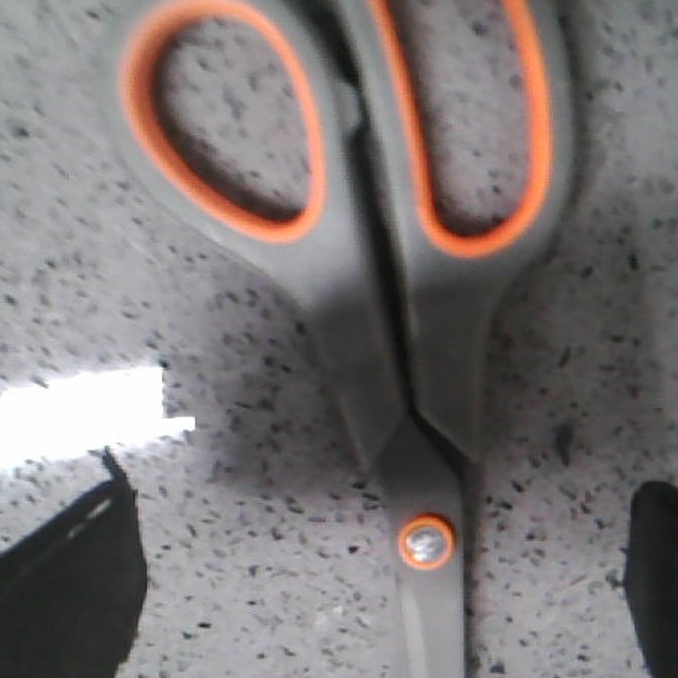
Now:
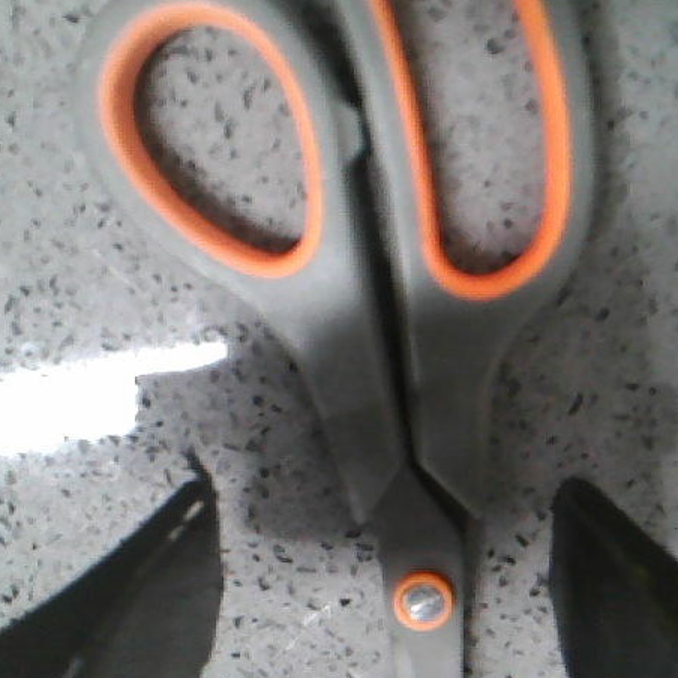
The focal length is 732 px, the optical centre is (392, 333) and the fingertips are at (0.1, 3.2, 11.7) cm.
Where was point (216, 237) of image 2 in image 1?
[227, 207]
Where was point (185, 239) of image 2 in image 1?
[199, 209]
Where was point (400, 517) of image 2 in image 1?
[402, 464]
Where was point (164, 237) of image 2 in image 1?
[179, 208]
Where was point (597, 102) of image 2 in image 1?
[575, 76]
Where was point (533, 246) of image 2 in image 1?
[519, 208]
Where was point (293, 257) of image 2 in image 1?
[298, 223]
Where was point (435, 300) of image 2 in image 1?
[430, 259]
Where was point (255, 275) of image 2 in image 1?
[264, 240]
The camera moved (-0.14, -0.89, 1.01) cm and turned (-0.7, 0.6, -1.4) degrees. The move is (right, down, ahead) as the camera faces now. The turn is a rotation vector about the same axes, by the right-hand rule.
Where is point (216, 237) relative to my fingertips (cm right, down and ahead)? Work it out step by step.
Same point in image 1: (227, 207)
Lens distortion: small
With the camera's turn undone = (227, 207) rotated by (0.7, -0.6, 1.4) degrees = (222, 193)
Shift in y = 193 − 237 = -44 px
Pixels from centre = 193 − 333 = -140 px
Depth = (focal length × move down − pixels from centre × move ahead) / shift = (732 × (-0.89) − (-140) × 1.01) / (-44) = (-651.48 − (-141.4)) / (-44) = -510.08 / (-44) = 11.6 cm
Right of the camera = (x − centre x) × depth / focal length = (216 − 392) × 11.6 / 732 = -2.8 cm
Down from the camera = (y − centre y) × depth / focal length = (237 − 333) × 11.6 / 732 = -1.5 cm
From the fingertips = (right, down, depth) − fingertips = (-2.8, -1.5, 11.6) − (0.1, 3.2, 11.7) = (-2.9, -4.7, -0.1) cm
Between the fingers? no
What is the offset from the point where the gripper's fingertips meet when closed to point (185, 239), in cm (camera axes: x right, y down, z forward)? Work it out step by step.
Same point in image 1: (199, 209)
Lens distortion: small
With the camera's turn undone = (199, 209) rotated by (0.7, -0.6, 1.4) degrees = (194, 195)
Shift in y = 195 − 239 = -44 px
Pixels from centre = 195 − 333 = -138 px
Depth = (focal length × move down − pixels from centre × move ahead) / shift = (732 × (-0.89) − (-138) × 1.01) / (-44) = (-651.48 − (-139.38)) / (-44) = -512.1 / (-44) = 11.6 cm
Right of the camera = (x − centre x) × depth / focal length = (185 − 392) × 11.6 / 732 = -3.3 cm
Down from the camera = (y − centre y) × depth / focal length = (239 − 333) × 11.6 / 732 = -1.5 cm
From the fingertips = (right, down, depth) − fingertips = (-3.3, -1.5, 11.6) − (0.1, 3.2, 11.7) = (-3.4, -4.7, -0.1) cm
Between the fingers? no
